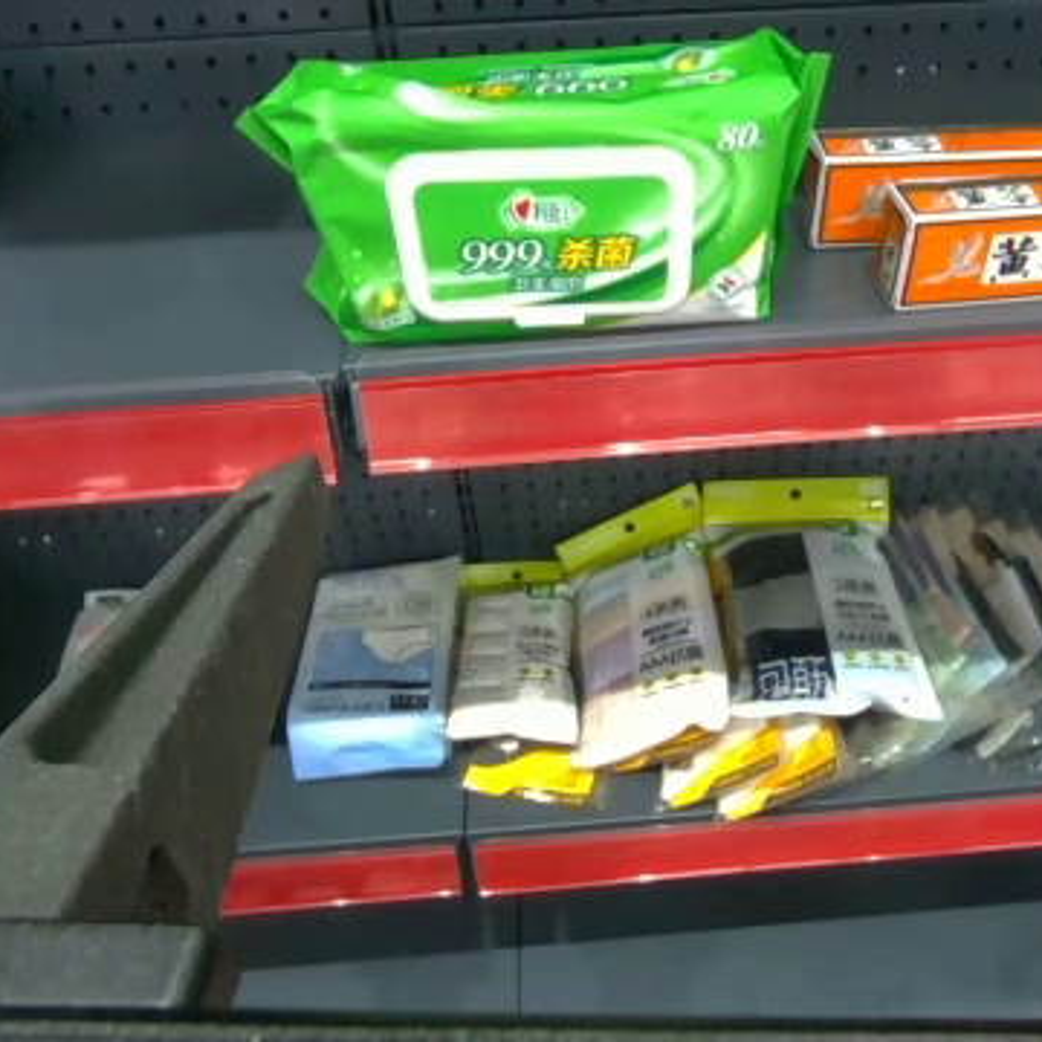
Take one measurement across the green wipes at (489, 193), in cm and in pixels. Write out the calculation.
True size ≈ 18.4 cm
Edges: (307, 206), (793, 172)
Apparent size = √((793 - 307)² + (206 - 172)²) = 487 px
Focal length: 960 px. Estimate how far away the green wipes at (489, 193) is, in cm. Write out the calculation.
Distance = focal length · true size / apparent size = 960 · 18.4 / 487 = 36.3 cm
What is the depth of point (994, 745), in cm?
70.8
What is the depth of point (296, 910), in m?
0.70
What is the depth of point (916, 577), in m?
0.79
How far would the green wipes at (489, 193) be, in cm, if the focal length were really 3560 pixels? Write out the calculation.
Distance = focal length · true size / apparent size = 3560 · 18.4 / 487 = 134.5 cm
